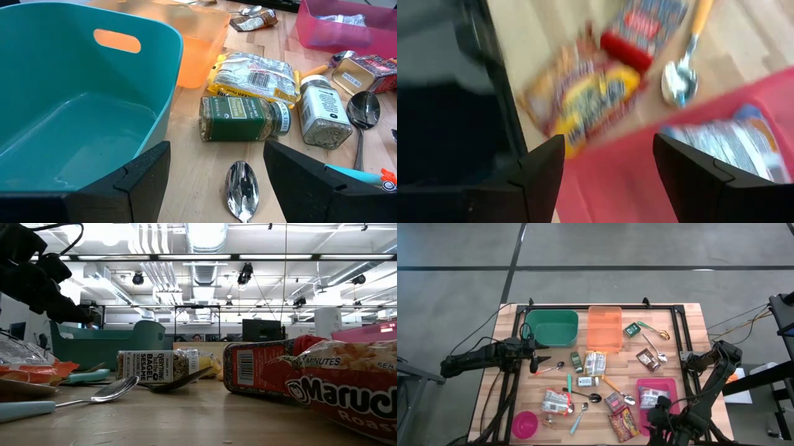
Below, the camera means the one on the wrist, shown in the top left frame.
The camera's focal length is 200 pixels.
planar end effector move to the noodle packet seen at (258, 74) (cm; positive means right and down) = 7.2, -0.9
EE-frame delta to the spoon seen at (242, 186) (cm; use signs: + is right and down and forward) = 3.2, 8.3, 6.7
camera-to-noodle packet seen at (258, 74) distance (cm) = 29.1
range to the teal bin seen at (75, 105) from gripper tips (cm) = 24.4
